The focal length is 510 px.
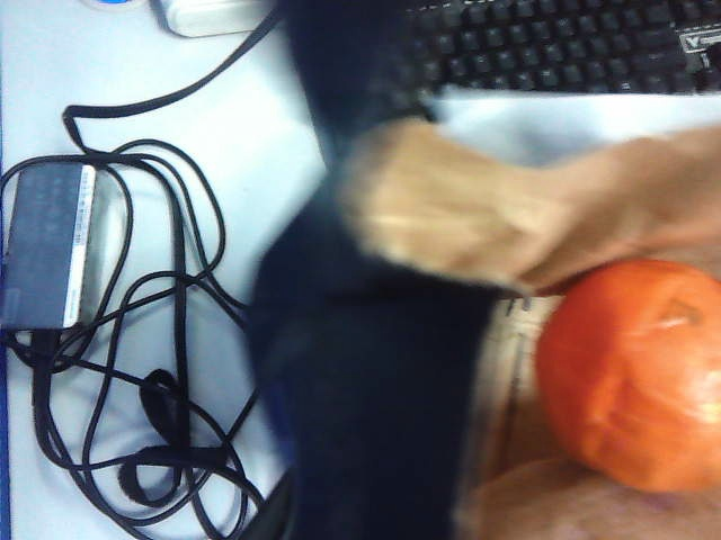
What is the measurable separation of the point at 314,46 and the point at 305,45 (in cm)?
1.1

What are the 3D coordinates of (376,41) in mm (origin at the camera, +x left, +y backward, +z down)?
(-5, -381, -171)

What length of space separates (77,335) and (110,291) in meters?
0.035

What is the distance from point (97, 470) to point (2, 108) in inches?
10.47

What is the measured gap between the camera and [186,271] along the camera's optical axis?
1.157 feet

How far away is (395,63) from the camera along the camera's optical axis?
0.378 metres

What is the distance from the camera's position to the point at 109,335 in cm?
33.6

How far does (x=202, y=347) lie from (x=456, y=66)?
271mm

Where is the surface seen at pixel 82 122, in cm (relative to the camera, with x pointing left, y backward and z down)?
(20.9, -37.4, -10.9)

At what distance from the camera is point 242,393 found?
0.338 metres

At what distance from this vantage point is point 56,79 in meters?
0.381

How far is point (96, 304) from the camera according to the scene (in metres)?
0.340

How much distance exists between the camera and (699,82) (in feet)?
1.329

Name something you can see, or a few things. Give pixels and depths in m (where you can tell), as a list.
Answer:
- bag [496, 213]
- keyboard [563, 46]: 0.396 m

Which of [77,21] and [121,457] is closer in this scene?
[121,457]

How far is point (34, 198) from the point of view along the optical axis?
32.8 cm

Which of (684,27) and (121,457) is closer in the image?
(121,457)
